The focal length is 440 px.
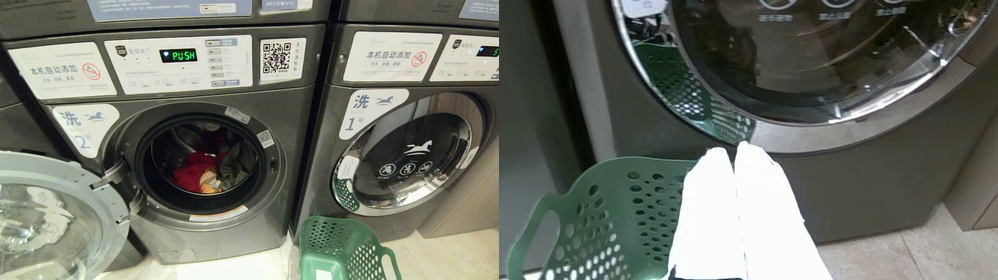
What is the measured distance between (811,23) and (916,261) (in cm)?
55.8

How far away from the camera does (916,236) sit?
922 mm

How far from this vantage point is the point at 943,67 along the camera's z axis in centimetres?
62.2

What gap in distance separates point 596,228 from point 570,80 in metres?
0.22

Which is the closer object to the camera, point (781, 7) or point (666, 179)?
point (781, 7)

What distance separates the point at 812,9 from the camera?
1.780ft

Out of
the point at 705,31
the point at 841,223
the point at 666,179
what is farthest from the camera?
the point at 841,223

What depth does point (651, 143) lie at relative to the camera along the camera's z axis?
2.090 feet

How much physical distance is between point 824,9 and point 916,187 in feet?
1.39

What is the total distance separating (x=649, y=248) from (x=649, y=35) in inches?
16.57

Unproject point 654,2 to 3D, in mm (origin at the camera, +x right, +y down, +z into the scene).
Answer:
(-102, -149, 488)

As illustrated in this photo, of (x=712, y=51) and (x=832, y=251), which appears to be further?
(x=832, y=251)

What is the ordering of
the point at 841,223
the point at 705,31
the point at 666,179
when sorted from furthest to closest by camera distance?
the point at 841,223
the point at 666,179
the point at 705,31

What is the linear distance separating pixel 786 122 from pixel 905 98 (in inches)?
6.46

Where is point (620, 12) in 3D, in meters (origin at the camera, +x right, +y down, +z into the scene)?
(-0.142, -0.141, 0.492)

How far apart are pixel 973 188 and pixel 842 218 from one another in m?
0.26

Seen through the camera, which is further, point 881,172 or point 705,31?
point 881,172

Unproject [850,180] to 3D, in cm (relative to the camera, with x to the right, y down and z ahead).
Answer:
(16.8, 7.0, 76.9)

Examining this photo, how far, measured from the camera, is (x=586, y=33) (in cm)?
51.7

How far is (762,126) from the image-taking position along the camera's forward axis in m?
0.63

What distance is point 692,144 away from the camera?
0.65m

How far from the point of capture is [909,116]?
66.9 cm

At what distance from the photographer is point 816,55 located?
586 mm
